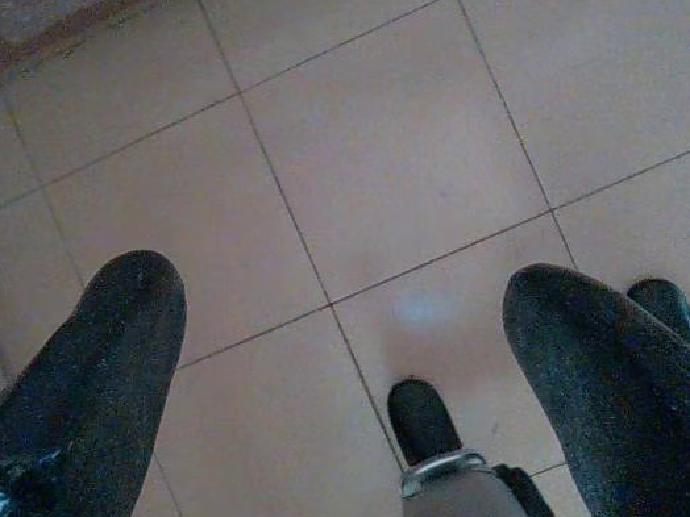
how about point (615, 162), is it farther than 30 cm from the camera
Answer yes or no.
yes

From the camera, how far is point (440, 383)?
65.2 cm

Estimate the distance between the camera and point (583, 370).
7.8 cm

Give the depth of point (589, 250) relative to the camera.
64.1 cm

